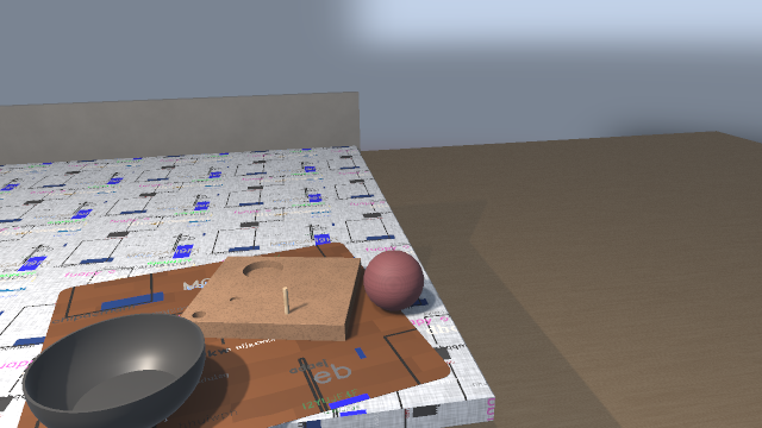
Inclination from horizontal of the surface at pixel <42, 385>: 71 deg
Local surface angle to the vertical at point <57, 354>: 7 deg
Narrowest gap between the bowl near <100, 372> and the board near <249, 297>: 4.7 cm
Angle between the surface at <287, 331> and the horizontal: 90 deg
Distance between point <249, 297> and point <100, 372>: 16.2 cm
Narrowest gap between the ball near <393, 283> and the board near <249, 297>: 1.5 cm
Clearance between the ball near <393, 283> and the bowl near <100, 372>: 18.0 cm
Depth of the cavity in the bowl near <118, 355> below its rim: 4.5 cm
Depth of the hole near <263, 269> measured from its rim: 1.0 cm
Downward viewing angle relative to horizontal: 20 deg
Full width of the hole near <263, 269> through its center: 4.9 cm
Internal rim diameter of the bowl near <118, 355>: 13.0 cm
